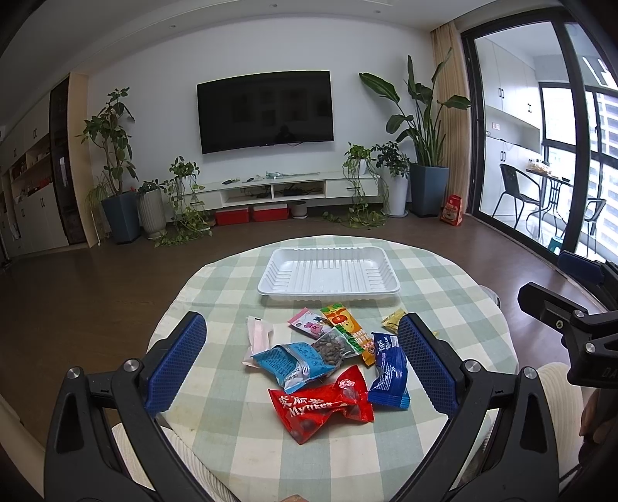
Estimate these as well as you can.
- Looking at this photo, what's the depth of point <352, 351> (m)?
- Its depth is about 0.342 meters.
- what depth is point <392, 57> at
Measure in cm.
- Somewhere near 187.0 centimeters.
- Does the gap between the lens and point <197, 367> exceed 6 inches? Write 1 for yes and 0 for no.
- 1
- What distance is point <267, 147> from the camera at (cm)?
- 231.2 centimeters from the camera.
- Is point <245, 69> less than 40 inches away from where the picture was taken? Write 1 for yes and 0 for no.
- 0
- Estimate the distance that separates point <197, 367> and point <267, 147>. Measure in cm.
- About 233.3 centimeters apart.
